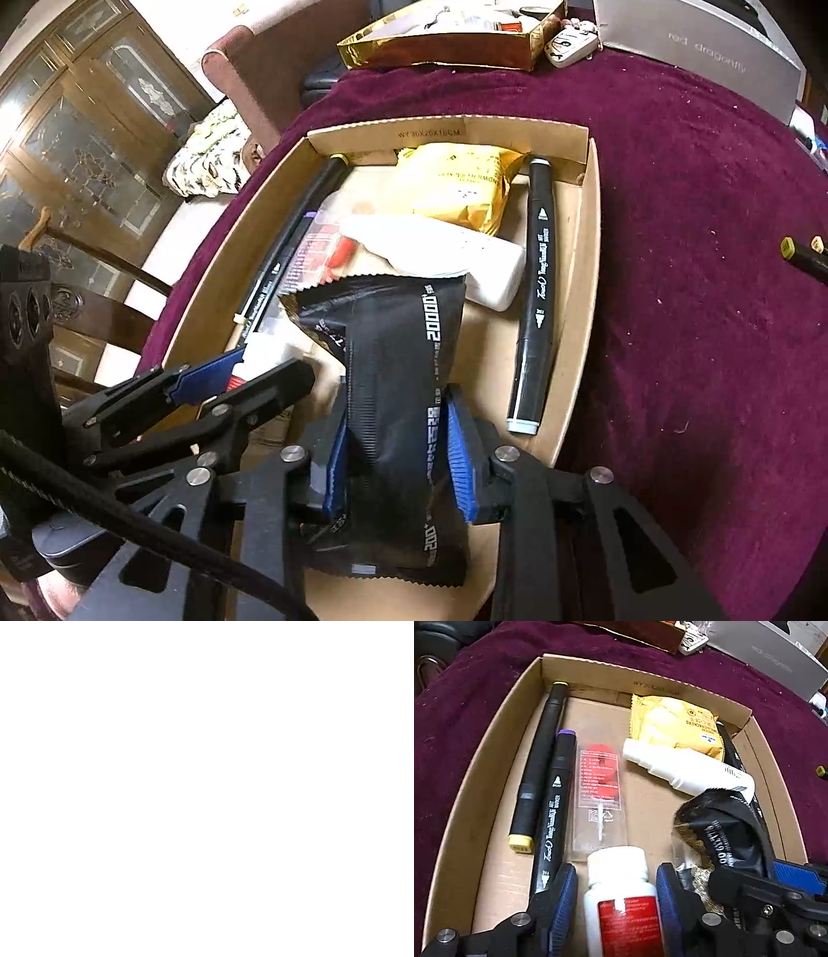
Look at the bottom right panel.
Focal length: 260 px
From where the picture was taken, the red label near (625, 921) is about 9.4 cm away.
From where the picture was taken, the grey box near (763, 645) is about 37.4 cm away.
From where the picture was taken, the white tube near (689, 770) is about 16.2 cm away.
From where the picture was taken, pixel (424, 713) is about 15.6 cm away.
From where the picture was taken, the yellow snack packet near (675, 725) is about 18.2 cm away.
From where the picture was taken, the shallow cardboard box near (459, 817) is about 9.8 cm away.
